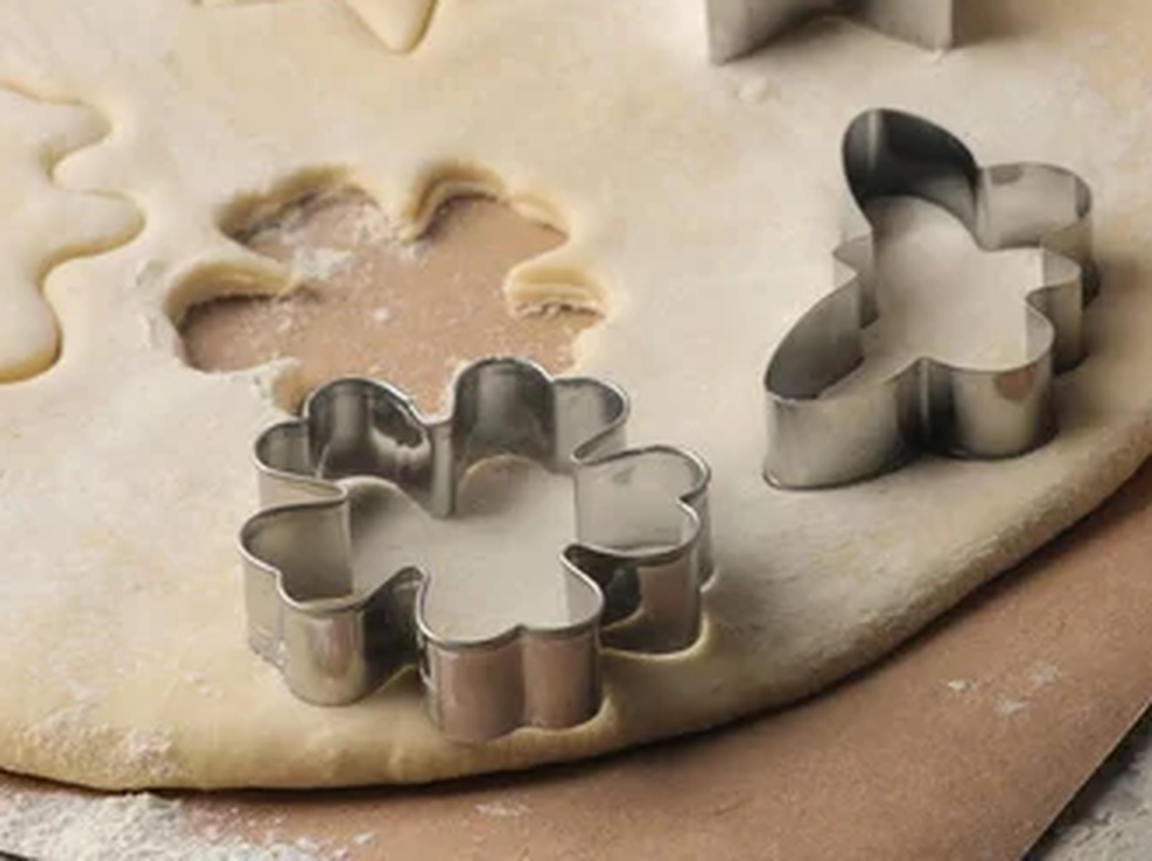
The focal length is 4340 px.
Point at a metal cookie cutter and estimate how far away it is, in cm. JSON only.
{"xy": [428, 467], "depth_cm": 54.8}
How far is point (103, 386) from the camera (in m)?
0.573
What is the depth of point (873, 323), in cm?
58.0
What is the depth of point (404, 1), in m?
0.641
